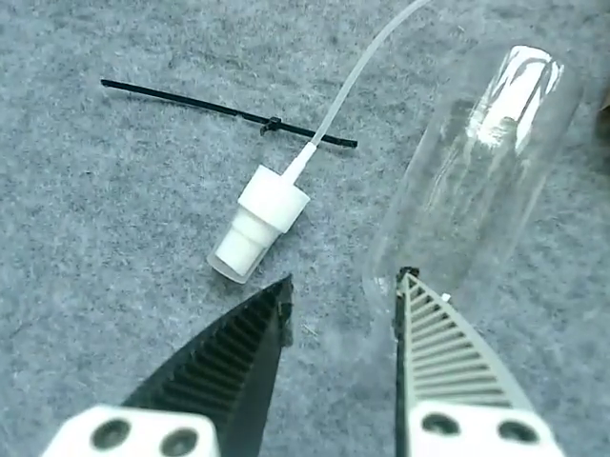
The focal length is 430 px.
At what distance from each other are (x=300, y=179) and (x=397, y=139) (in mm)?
42

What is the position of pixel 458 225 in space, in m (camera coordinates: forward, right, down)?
(0.165, 0.059, -0.001)

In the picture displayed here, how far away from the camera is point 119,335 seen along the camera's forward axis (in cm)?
17.3

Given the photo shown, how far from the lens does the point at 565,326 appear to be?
6.18 inches

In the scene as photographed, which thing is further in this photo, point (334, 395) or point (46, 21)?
point (46, 21)

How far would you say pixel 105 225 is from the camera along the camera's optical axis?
0.179m

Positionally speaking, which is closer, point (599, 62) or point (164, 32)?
point (599, 62)

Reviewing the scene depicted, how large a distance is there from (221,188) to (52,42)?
0.105 meters

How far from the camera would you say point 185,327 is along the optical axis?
0.559ft

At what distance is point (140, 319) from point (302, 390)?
7.0 centimetres

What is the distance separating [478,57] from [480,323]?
0.344 ft

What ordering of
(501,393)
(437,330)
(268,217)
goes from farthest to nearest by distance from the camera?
(268,217) → (437,330) → (501,393)

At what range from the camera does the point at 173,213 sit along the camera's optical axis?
0.177m

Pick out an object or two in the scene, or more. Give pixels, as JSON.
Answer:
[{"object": "clear uncapped bottle", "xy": [477, 181]}, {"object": "black zip tie", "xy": [229, 112]}]

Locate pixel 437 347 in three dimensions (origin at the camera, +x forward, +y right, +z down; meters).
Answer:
(0.099, 0.031, 0.027)

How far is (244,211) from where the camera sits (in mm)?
157

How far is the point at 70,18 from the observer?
0.194 m

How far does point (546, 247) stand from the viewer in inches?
6.35
